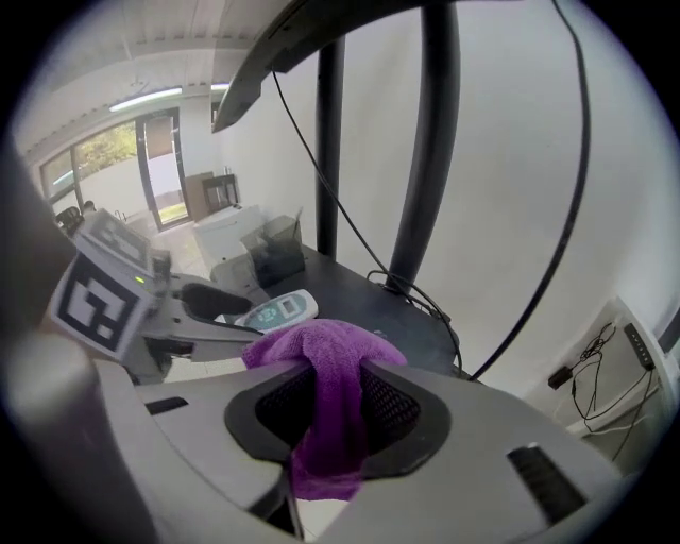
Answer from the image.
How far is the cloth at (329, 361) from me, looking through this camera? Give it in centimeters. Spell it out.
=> Nine centimetres
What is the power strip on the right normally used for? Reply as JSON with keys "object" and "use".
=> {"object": "power strip", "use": "supplying electricity to several plugged-in devices"}
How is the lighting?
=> Bright indoors, with daylight and ceiling lights.
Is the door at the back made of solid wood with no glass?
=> No, the door at the back has glass panels.
